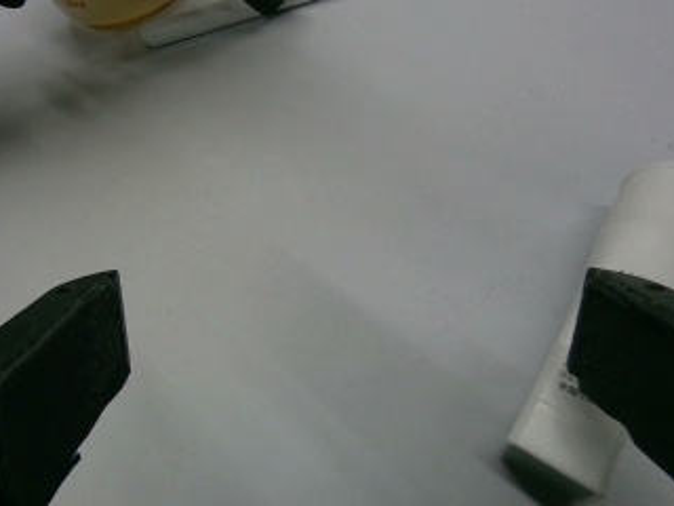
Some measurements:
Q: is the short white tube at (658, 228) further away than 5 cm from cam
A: Yes.
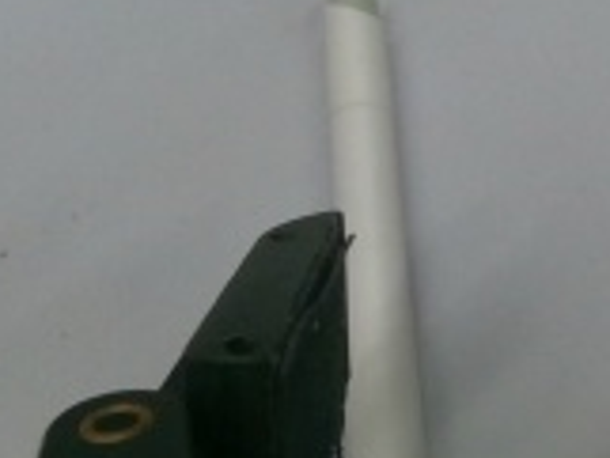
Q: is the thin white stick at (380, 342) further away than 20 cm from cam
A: No.
